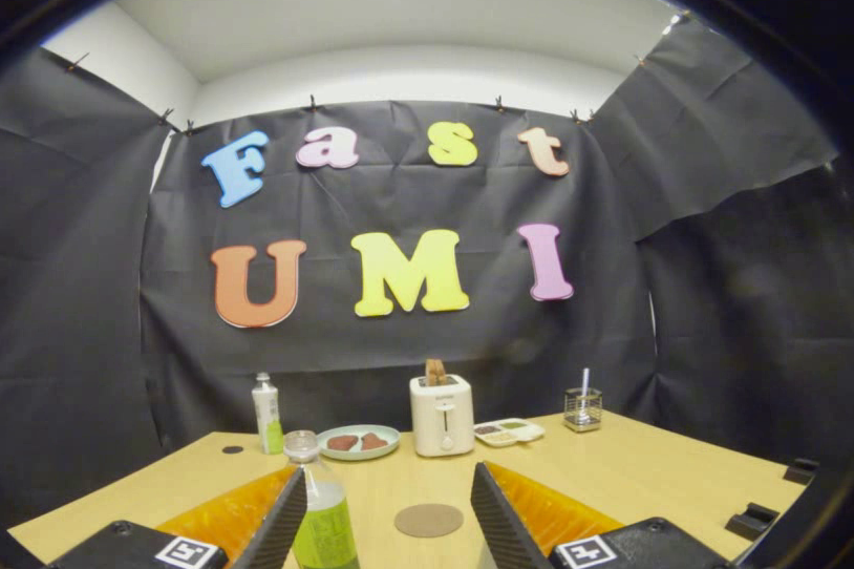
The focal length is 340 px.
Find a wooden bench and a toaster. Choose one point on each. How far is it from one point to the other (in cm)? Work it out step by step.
Wooden bench: pixel (657, 477), depth ≈ 36.0 cm
Toaster: pixel (442, 415), depth ≈ 65.6 cm
Offset across the image ≈ 32.8 cm
Depth offset = 65.6 - 36.0 = 29.6 cm
Distance = sqrt(offset across the image^2 + depth offset^2) = sqrt(32.8^2 + 29.6^2) = 44.2 cm
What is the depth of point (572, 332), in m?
0.99
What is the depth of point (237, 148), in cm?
101.4
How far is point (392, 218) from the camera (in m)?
1.03
